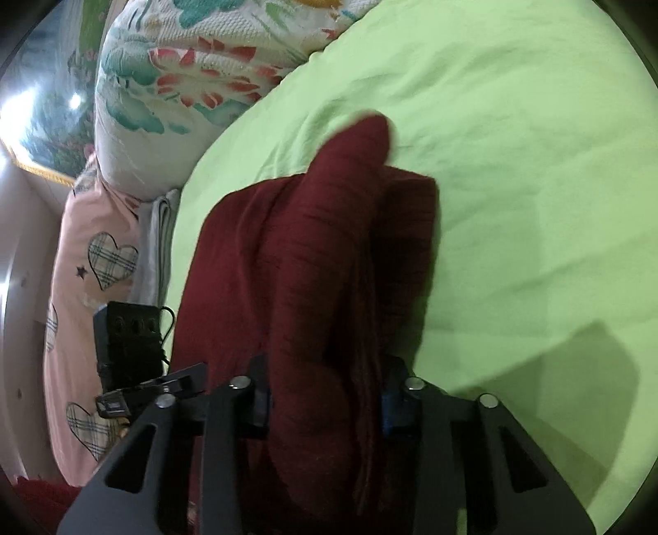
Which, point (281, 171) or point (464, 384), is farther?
point (281, 171)

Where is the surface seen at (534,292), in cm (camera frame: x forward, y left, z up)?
(6.5, -7.3, -0.7)

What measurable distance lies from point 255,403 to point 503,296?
0.317 feet

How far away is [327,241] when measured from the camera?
3.19 inches

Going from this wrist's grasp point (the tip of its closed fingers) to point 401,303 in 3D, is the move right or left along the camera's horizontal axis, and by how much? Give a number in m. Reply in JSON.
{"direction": "right", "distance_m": 0.031}

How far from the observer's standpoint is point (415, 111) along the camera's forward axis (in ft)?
0.396

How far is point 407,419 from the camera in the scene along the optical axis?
0.226ft

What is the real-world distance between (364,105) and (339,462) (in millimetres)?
206

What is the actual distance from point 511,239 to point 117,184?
0.946 m

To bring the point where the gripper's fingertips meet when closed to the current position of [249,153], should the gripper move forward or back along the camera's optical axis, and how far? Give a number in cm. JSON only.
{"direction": "forward", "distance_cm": 18.4}

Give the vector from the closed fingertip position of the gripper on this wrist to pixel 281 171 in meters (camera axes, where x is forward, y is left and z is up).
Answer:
(0.118, 0.047, 0.141)

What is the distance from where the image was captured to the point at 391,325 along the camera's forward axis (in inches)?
4.06

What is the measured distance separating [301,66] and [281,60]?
0.125 ft

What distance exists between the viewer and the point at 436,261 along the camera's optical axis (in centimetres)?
10.0

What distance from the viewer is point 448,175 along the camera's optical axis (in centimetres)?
10.1

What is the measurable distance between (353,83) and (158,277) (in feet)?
2.184

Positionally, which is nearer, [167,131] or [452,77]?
[452,77]

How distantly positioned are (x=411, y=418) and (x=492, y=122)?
12.9 centimetres

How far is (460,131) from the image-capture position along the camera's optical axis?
97 mm

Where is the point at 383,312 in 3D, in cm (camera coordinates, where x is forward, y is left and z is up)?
(10.5, -2.4, -1.7)

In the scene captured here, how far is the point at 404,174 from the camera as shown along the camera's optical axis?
0.113 meters

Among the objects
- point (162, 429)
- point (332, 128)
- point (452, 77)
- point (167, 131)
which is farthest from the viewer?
point (167, 131)

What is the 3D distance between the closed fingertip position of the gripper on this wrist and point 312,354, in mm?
50

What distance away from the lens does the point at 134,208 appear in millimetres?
698

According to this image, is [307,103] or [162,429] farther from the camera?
[307,103]

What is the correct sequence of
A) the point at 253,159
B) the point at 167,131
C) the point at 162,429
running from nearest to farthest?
1. the point at 162,429
2. the point at 253,159
3. the point at 167,131

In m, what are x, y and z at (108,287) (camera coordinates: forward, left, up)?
(0.615, 0.730, -0.052)
